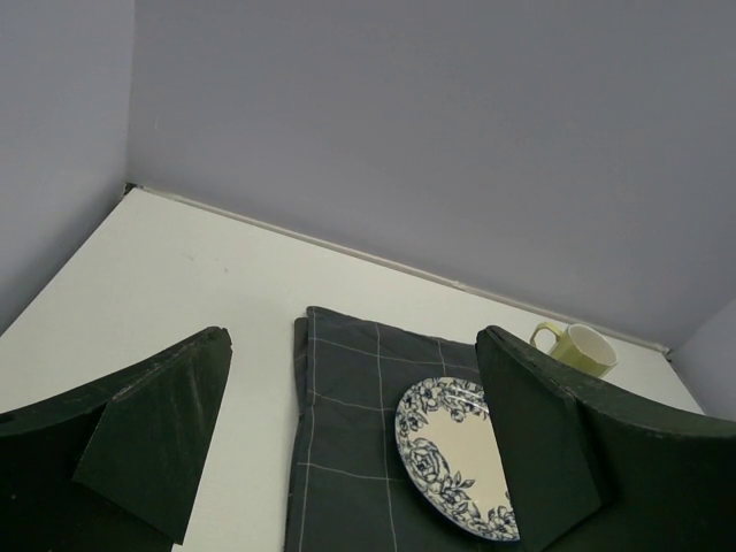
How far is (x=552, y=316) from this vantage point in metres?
0.92

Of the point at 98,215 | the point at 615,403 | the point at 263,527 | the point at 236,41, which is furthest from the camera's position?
the point at 98,215

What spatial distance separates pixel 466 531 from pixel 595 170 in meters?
0.59

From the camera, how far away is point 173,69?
0.64m

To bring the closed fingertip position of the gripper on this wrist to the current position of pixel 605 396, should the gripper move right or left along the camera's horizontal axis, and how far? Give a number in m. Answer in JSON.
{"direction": "right", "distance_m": 0.050}

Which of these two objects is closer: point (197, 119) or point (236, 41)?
point (236, 41)

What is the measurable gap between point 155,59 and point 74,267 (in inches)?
12.43

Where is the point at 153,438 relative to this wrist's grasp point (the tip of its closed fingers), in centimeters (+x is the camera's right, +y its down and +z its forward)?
(-4.2, 1.8, -5.1)

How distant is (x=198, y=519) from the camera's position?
39.2 cm

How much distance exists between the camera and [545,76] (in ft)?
2.15

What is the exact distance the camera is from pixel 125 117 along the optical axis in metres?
0.67

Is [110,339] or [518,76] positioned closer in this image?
[110,339]

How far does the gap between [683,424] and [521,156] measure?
73.0 centimetres

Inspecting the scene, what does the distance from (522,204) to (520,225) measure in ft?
0.14

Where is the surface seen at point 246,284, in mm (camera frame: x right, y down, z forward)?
(-180, 3, 649)

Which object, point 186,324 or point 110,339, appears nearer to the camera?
point 110,339

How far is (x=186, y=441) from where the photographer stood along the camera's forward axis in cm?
11.6

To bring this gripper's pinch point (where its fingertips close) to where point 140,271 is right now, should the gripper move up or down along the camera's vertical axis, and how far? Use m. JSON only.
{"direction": "up", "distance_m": 0.030}

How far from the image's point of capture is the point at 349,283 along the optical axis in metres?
0.74

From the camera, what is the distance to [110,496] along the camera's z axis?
83mm

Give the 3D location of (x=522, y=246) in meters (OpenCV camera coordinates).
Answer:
(0.282, -0.067, 0.837)

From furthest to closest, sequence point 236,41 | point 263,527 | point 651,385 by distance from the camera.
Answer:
point 651,385 → point 236,41 → point 263,527

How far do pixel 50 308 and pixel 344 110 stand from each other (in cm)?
46.8

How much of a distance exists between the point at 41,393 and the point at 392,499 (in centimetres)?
36.2

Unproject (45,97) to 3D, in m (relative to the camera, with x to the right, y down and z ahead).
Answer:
(-0.334, -0.190, 0.456)

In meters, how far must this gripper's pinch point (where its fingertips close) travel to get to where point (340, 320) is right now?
0.51

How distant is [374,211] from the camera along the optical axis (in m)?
0.79
